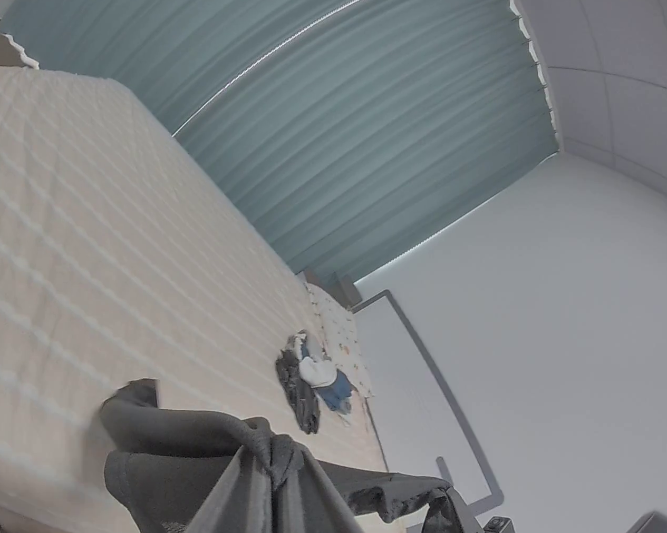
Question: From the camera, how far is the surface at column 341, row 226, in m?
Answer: Its depth is about 2.042 metres.

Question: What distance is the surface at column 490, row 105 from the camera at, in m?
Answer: Depth: 1.804 metres.

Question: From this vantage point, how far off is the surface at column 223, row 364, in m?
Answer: Maybe 0.556 metres.

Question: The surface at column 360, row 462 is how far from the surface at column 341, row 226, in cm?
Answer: The distance is about 153.7 centimetres.

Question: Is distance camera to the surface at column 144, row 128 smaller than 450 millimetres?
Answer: No

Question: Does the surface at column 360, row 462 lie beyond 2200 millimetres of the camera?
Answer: No

